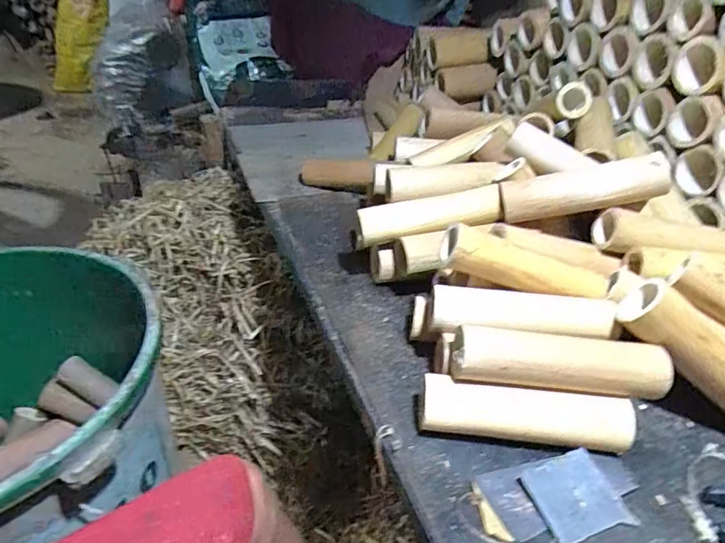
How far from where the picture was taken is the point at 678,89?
661 mm

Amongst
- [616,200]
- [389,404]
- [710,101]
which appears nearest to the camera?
[389,404]

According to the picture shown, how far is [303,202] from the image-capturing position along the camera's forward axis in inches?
33.04

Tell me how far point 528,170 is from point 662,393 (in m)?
0.300

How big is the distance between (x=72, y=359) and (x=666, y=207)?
0.928 m

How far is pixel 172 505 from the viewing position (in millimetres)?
451

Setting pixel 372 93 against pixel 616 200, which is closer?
pixel 616 200

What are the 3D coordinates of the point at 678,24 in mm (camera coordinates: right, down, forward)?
(408, -319, 645)

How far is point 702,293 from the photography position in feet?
1.630

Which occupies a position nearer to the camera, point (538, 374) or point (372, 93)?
point (538, 374)

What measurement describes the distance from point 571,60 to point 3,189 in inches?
87.12

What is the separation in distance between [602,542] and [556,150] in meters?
0.467

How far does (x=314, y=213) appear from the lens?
2.638 ft

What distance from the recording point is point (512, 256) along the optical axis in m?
0.485

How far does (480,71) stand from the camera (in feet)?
3.484

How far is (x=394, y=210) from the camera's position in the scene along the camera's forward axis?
23.78 inches

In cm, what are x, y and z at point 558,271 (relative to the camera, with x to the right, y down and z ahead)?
(19.7, 0.0, 50.2)

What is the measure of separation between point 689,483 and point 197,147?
2180 mm

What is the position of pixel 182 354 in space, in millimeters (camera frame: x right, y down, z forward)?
(-372, 171, 1030)

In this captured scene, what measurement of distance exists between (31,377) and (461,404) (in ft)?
2.551

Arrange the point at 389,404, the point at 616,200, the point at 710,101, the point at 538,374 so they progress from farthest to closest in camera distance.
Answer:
the point at 710,101, the point at 616,200, the point at 389,404, the point at 538,374

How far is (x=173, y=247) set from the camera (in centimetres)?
104.5

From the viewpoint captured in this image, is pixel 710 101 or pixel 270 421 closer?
pixel 710 101
